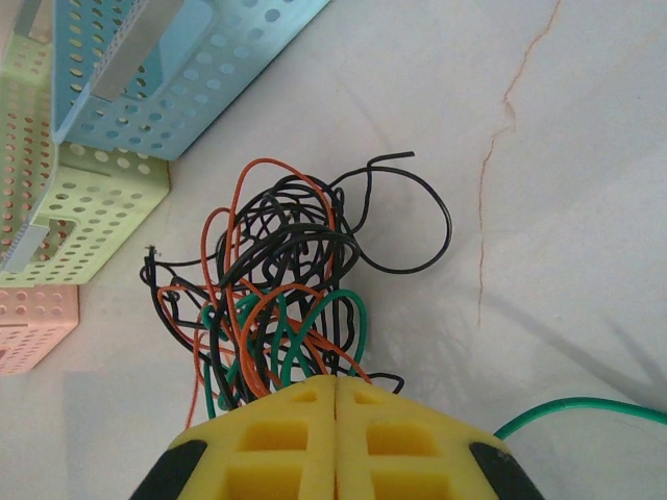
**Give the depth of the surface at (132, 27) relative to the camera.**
Roughly 19.5 cm.

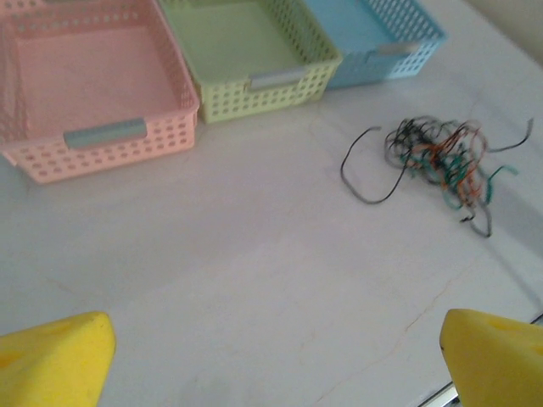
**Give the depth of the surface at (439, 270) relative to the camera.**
Roughly 41.6 cm.

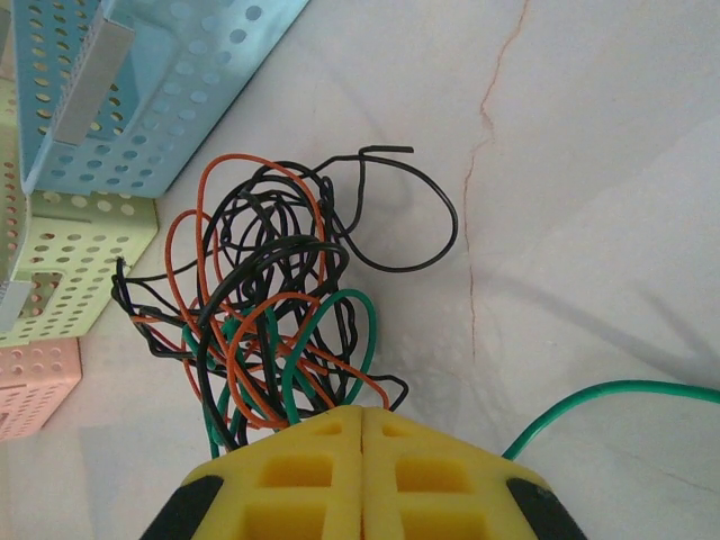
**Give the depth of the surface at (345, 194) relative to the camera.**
Roughly 19.6 cm.

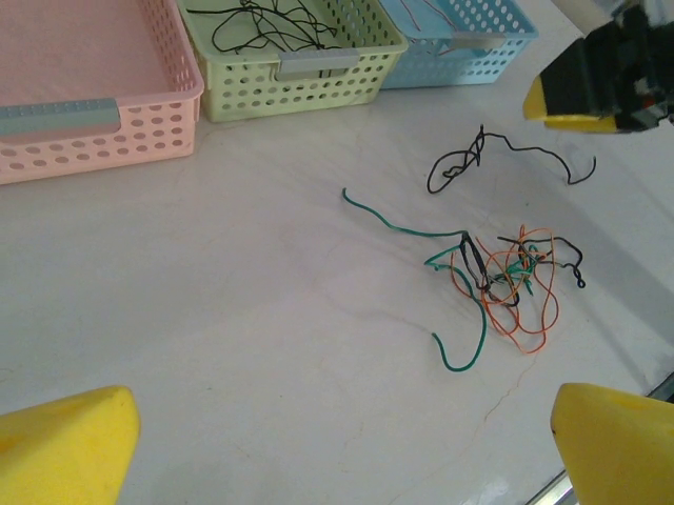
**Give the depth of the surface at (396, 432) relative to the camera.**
Roughly 31.5 cm.

